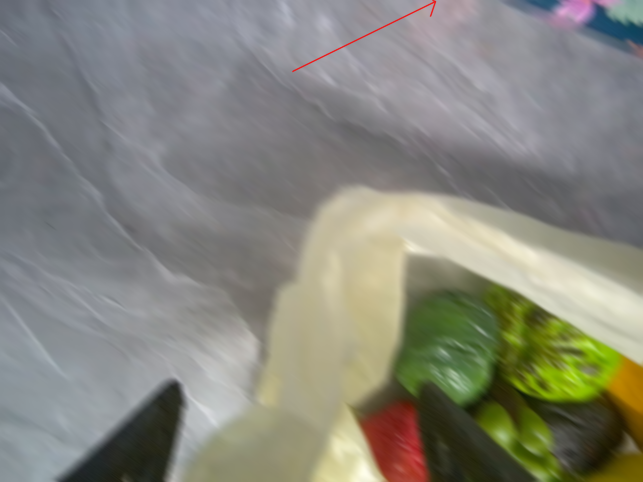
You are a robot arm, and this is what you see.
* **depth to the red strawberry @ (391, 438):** 0.15 meters
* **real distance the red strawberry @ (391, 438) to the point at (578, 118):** 0.33 meters
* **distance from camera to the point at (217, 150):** 0.18 meters
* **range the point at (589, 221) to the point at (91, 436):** 0.42 meters
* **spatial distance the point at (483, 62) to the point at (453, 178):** 0.11 meters
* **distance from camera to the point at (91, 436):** 0.15 meters
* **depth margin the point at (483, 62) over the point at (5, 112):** 0.11 meters
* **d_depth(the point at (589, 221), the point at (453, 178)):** 0.04 meters
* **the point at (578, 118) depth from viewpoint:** 0.29 meters
